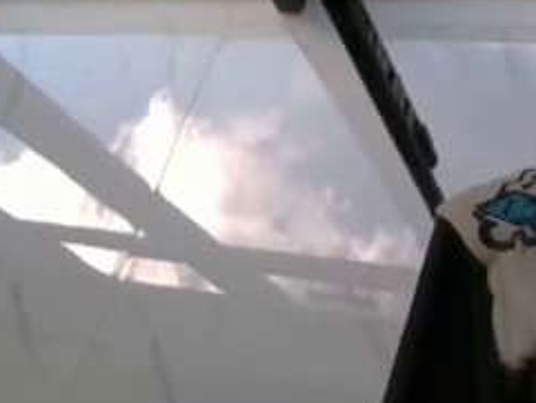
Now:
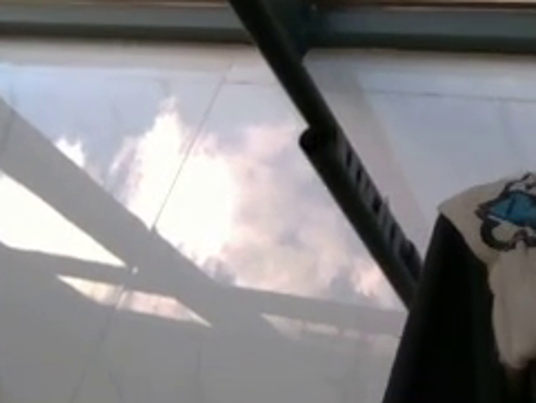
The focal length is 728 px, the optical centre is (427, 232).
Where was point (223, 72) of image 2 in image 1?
[229, 17]
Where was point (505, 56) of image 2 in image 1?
out of view
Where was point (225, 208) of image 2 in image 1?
[236, 144]
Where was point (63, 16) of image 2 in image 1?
out of view
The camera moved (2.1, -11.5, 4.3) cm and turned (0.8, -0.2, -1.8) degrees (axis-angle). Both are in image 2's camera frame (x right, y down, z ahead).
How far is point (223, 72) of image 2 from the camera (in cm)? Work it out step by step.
Same point in image 1: (229, 17)
Lens distortion: small
With the camera's turn undone = (229, 17) rotated by (-0.8, 0.2, 1.8) degrees = (239, 22)
Parallax in y = 22 − 72 = -50 px
Pixels from centre = 22 − 232 = -210 px
Depth = (focal length × move down − pixels from centre × move ahead) ÷ parallax = (728 × (-11.5) − (-210) × 4.3) ÷ (-50) = (-8372 − (-903)) ÷ (-50) = -7469 ÷ (-50) = 149.4 cm
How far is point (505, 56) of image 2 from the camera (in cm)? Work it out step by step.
Same point in image 1: out of view, so can't triangulate
Depth by eye ≈ 137.7 cm
